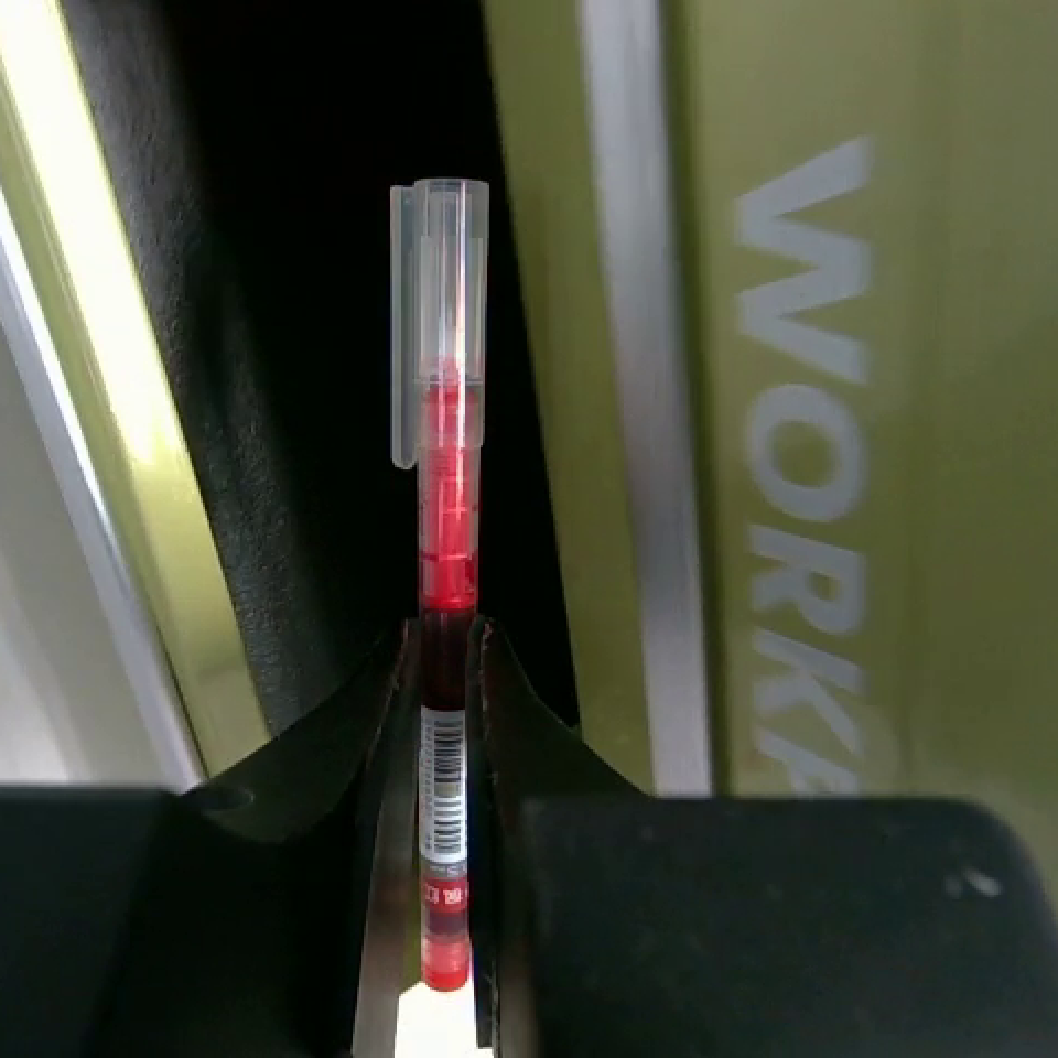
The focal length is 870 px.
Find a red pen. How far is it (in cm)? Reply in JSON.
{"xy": [435, 214], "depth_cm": 13.1}
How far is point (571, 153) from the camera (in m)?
0.129
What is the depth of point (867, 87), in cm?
8.4
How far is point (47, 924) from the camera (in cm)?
3.1
